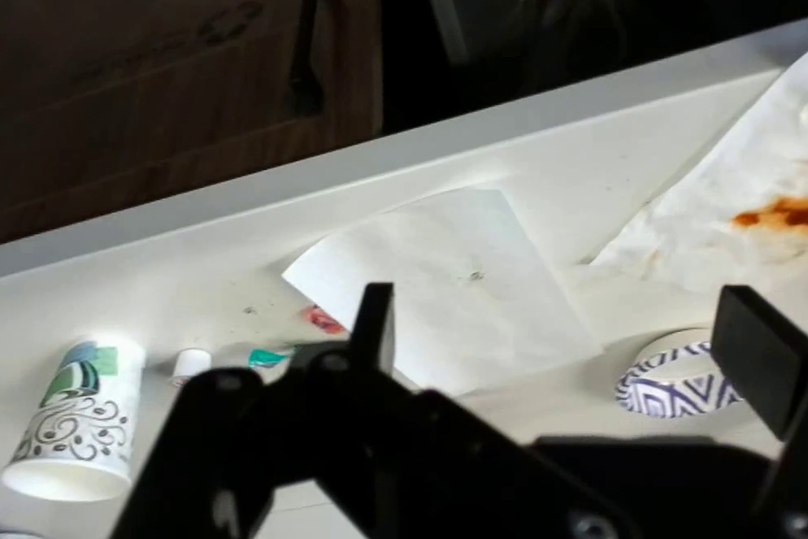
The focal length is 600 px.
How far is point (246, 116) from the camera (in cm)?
49.5
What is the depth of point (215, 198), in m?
0.42
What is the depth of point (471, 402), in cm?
65.5
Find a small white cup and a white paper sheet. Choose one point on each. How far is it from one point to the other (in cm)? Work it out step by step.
Small white cup: at (69, 462), depth ≈ 42.5 cm
White paper sheet: at (488, 324), depth ≈ 53.2 cm
Gap across the image ≈ 31.9 cm
Depth gap = 53.2 − 42.5 = 10.7 cm
Straight-line distance = √(gap across the image² + depth gap²) = √(31.9² + 10.7²) = 33.6 cm
